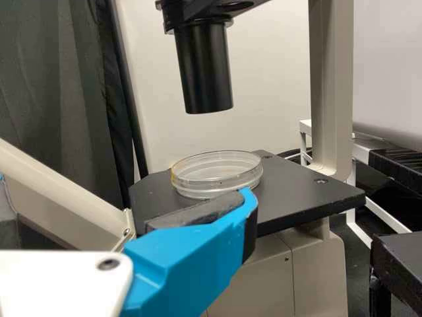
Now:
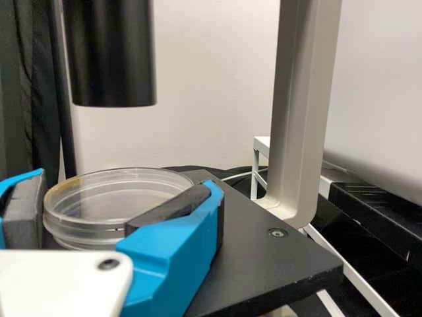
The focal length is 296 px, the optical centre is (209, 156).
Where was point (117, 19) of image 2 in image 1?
[210, 61]
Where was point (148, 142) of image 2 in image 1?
[204, 137]
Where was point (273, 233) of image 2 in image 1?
[318, 182]
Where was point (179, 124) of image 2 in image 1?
[230, 117]
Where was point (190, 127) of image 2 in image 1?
[240, 119]
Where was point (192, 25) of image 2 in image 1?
[232, 27]
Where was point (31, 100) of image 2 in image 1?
[107, 113]
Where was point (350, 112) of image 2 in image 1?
[378, 90]
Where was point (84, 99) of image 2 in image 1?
[193, 109]
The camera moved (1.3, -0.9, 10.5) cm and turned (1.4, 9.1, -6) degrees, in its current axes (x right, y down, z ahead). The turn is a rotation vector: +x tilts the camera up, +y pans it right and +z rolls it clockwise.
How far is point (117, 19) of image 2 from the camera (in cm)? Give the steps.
In image 1: (210, 61)
Lens distortion: small
Corrected for the turn = (210, 61) rotated by (-1.4, -9.1, 6) degrees = (173, 66)
Disparity in x = 173 − 117 = 56 px
Pixels from centre = 173 − 209 = -36 px
Depth = (focal length × move right − pixels from centre × move ahead) / disparity = (296 × 1.3 − (-36) × 10.5) / 56 = (384.8 − (-378)) / 56 = 762.8 / 56 = 13.6 cm
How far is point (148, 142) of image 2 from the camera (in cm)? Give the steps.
In image 1: (204, 137)
Lens distortion: small
Corrected for the turn = (204, 137) rotated by (-1.4, -9.1, 6) degrees = (158, 141)
Disparity in x = 158 − 148 = 10 px
Pixels from centre = 158 − 209 = -51 px
Depth = (focal length × move right − pixels from centre × move ahead) / disparity = (296 × 1.3 − (-51) × 10.5) / 10 = (384.8 − (-535.5)) / 10 = 920.3 / 10 = 92.0 cm
